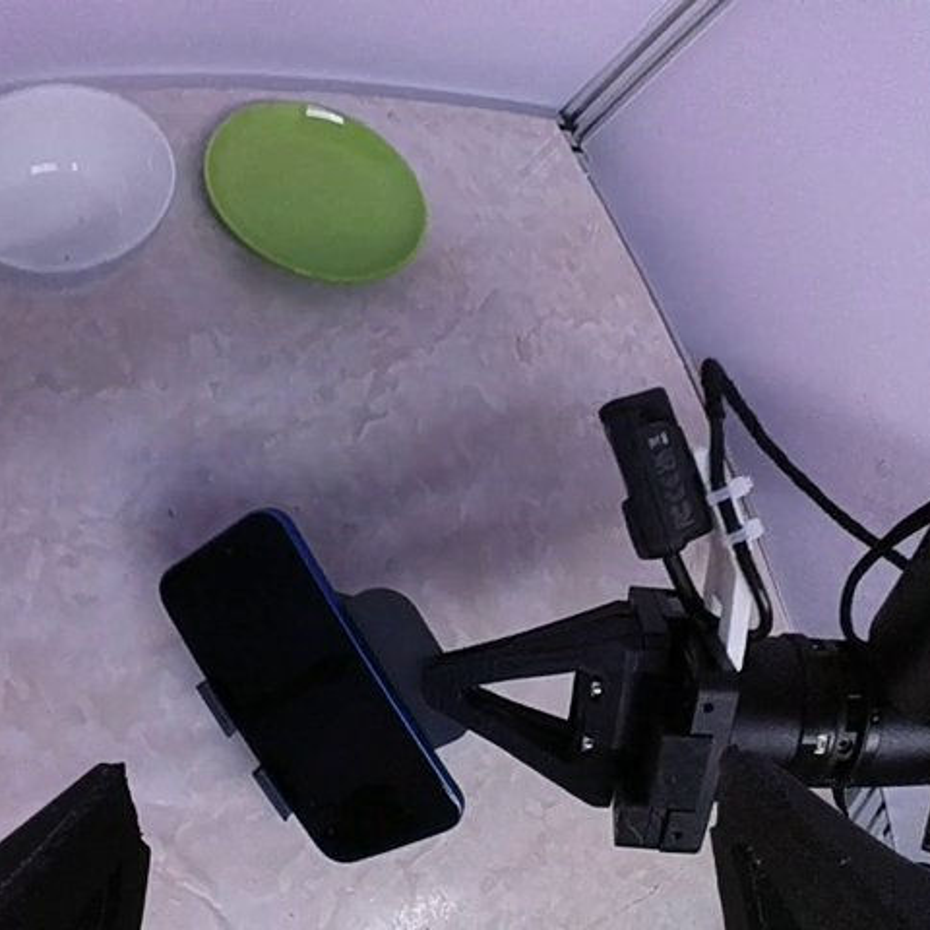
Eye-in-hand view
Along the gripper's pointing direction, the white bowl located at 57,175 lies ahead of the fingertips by 0.281 m.
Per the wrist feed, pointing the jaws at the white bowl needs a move up.
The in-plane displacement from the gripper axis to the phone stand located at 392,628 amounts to 0.010 m to the left and 0.076 m down.
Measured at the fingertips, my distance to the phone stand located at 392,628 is 0.154 m.
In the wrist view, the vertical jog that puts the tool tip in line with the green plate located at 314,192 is 0.063 m up.
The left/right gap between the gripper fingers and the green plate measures 0.065 m to the left.
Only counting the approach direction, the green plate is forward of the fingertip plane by 0.385 m.
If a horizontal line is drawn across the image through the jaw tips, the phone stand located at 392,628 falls above it.
